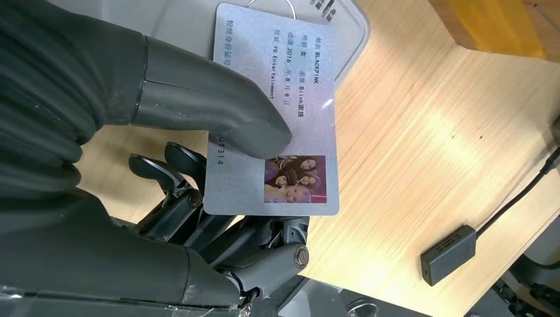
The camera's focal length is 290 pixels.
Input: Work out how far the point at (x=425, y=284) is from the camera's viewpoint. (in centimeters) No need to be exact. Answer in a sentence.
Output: The point at (x=425, y=284) lies at roughly 36 cm from the camera.
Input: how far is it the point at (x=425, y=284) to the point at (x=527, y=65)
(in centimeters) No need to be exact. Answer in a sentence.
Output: The actual distance between the point at (x=425, y=284) and the point at (x=527, y=65) is close to 27 cm.
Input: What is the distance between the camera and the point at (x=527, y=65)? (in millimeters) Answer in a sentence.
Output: The distance between the lens and the point at (x=527, y=65) is 280 mm.
